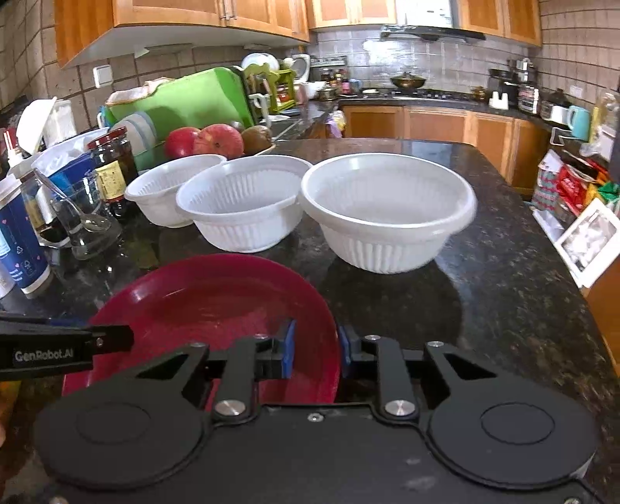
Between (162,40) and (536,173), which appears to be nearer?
(162,40)

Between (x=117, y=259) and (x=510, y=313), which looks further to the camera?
(x=117, y=259)

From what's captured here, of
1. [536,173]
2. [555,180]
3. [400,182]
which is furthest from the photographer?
[536,173]

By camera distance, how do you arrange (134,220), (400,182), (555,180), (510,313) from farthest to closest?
(555,180), (134,220), (400,182), (510,313)

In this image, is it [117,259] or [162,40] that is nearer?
[117,259]

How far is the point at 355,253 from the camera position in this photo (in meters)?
0.189

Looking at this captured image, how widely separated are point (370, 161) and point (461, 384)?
0.214m

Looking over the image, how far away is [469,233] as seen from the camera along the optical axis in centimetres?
24.6

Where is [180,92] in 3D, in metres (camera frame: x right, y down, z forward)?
(-0.294, -0.352, 0.503)

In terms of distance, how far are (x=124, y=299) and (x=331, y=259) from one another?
0.546ft

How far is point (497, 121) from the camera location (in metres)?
1.864

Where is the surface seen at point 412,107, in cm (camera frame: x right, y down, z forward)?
(77.2, -119.0, 202.8)

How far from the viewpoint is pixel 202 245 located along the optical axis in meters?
0.274

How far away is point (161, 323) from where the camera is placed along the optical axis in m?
0.175

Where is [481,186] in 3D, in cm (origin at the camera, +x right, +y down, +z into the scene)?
(21.4, -8.9, 32.6)

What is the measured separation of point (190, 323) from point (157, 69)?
1.357 metres

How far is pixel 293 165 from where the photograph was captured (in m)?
0.274

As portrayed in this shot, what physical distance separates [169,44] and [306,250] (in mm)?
1318

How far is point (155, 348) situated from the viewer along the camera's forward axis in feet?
0.519

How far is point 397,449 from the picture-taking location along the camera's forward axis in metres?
0.044

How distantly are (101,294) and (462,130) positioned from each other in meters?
2.528

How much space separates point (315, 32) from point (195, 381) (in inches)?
117.16

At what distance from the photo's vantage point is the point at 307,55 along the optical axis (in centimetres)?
217.1
